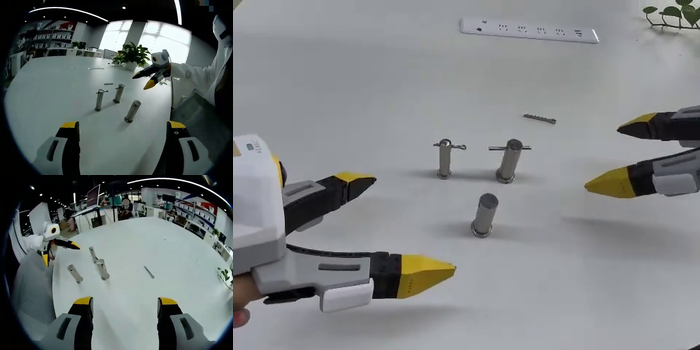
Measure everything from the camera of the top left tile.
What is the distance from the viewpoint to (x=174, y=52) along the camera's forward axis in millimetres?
1779

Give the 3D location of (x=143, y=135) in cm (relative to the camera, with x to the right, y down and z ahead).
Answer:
(5.7, 12.0, 17.0)

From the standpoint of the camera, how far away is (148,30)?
2.080 m

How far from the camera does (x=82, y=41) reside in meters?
4.010

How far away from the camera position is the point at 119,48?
3018 mm

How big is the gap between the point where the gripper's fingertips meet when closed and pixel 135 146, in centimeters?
7.6

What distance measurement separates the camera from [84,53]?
3345mm

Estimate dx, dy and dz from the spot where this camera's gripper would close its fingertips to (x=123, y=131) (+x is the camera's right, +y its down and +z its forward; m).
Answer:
(0.001, 0.044, 0.052)

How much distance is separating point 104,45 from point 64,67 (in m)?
3.868

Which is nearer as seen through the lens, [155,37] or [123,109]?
[123,109]

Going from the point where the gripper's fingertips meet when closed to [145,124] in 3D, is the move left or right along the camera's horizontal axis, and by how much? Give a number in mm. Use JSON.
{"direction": "right", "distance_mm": 68}

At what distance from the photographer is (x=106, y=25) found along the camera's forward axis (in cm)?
328.9

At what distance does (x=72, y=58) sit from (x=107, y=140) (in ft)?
2.933

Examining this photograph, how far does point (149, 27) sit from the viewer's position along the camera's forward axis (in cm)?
201.0

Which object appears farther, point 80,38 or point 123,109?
point 80,38

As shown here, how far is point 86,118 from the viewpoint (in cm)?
16.5

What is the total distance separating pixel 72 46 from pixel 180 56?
13.356 ft

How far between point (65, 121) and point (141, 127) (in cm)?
19.9

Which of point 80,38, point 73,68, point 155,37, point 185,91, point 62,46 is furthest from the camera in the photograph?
point 80,38

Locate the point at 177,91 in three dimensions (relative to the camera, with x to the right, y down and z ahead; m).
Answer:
(1.694, 0.088, 1.907)

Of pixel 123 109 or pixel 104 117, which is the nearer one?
pixel 104 117

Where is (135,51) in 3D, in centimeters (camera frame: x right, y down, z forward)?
(17.1, -45.7, 84.9)

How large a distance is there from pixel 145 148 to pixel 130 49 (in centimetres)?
94.9

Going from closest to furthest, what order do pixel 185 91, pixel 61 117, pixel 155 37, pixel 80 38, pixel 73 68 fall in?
pixel 61 117, pixel 73 68, pixel 185 91, pixel 155 37, pixel 80 38

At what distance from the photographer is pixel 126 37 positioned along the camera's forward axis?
8.647ft

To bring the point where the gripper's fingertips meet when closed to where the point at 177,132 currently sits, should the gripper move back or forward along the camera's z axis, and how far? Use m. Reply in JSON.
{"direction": "back", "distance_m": 0.051}

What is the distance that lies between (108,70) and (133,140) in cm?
54.8
